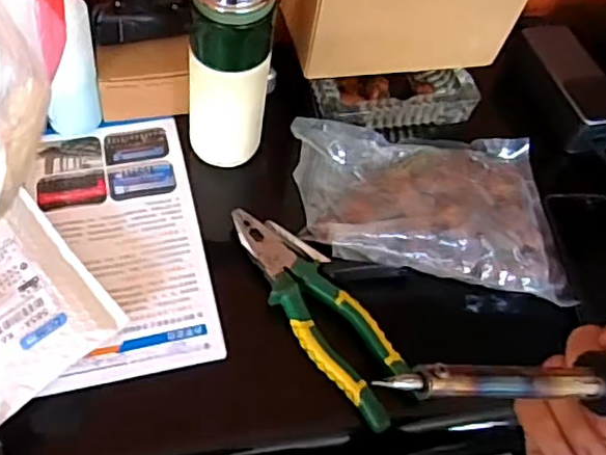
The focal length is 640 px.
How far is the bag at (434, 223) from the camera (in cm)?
54.2
